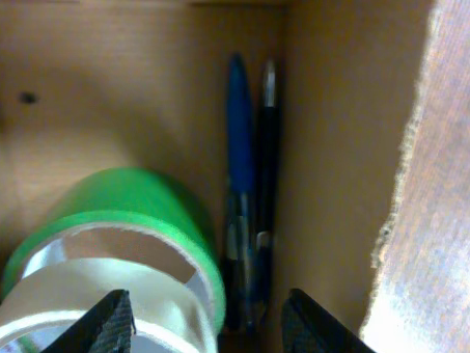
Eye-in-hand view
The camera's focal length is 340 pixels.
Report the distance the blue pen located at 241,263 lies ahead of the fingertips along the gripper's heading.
0.073 meters in the pointing direction.
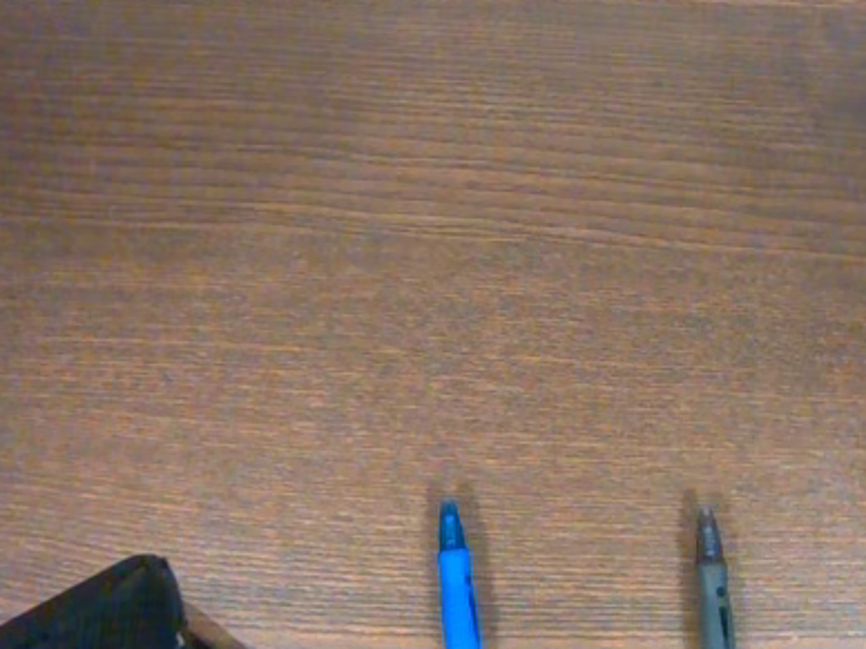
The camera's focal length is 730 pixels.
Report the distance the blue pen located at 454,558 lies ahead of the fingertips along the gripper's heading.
0.117 meters in the pointing direction.
